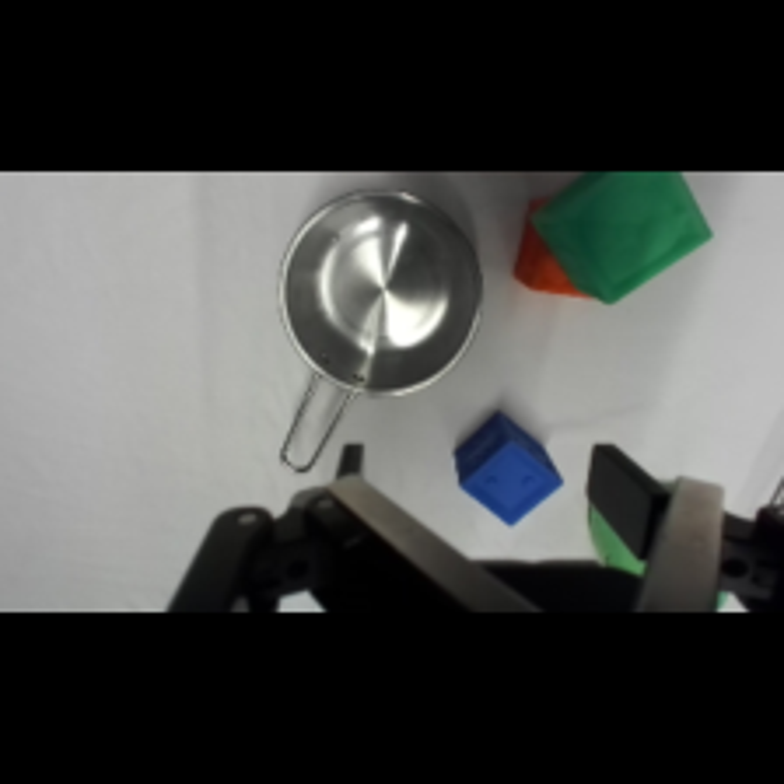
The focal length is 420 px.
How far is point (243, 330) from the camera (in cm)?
33.5
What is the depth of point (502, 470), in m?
0.314
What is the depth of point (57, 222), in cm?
31.0
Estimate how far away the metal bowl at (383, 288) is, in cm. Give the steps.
Physical span ≈ 13.5 cm
Edges: (286, 316), (481, 306)
Span in the image = √((481 - 286)² + (316 - 306)²) = 195 px
Depth = focal length · physical span / span in the image = 420 · 13.5 / 195 = 29.1 cm
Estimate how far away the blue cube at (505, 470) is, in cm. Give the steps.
Physical span ≈ 7.2 cm
Edges: (470, 435), (537, 502)
Span in the image = √((537 - 470)² + (502 - 435)²) = 95 px
Depth = focal length · physical span / span in the image = 420 · 7.2 / 95 = 31.8 cm
